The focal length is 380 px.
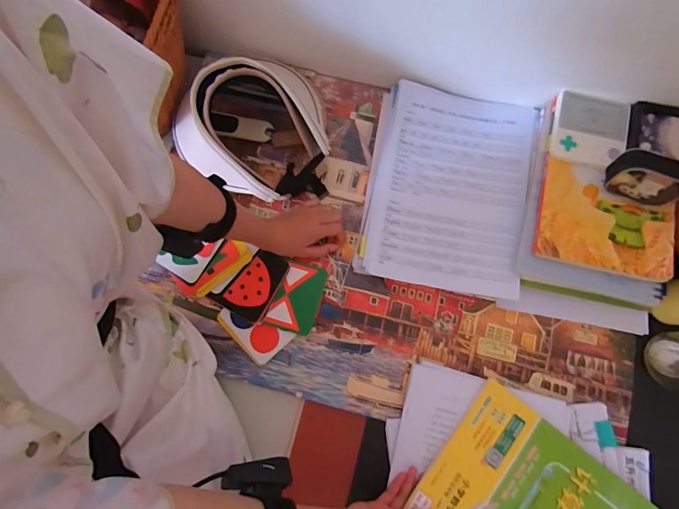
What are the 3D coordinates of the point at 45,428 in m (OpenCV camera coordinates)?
(-0.165, 0.098, 0.211)

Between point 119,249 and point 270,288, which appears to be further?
point 270,288

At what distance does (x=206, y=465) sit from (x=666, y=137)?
0.708 meters

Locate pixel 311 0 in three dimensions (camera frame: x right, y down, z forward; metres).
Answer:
(-0.037, -0.325, 0.482)

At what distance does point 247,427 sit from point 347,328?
0.620ft

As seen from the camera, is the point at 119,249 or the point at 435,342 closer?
the point at 119,249

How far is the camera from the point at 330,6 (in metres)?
0.487

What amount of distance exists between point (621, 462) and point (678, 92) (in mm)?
482

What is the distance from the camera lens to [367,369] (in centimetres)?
52.7

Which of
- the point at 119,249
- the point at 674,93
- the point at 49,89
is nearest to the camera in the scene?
the point at 49,89

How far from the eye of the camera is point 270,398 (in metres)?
0.520

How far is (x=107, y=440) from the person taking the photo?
1.147 ft

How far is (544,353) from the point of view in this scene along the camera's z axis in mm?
529

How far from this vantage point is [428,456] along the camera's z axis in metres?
0.492

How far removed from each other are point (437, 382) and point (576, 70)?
1.469 feet

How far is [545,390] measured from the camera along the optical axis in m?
0.517

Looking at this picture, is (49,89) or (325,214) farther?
(325,214)

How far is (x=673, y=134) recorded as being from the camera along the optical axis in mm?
506

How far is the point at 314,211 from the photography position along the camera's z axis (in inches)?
21.33

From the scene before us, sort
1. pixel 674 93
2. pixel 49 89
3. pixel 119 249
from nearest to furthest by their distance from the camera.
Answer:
pixel 49 89 < pixel 119 249 < pixel 674 93

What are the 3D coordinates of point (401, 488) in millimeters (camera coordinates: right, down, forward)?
(80, 299, 480)

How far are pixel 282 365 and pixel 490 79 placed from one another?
1.657 feet

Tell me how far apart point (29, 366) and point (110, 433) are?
187 millimetres
